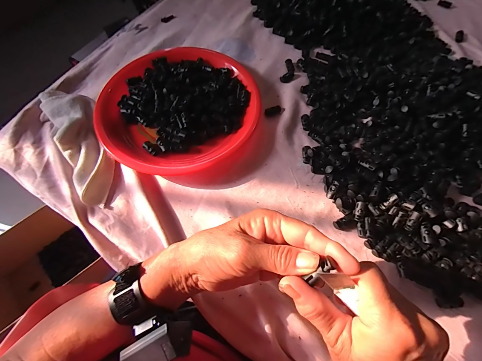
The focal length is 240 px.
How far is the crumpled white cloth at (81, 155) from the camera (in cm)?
37.0
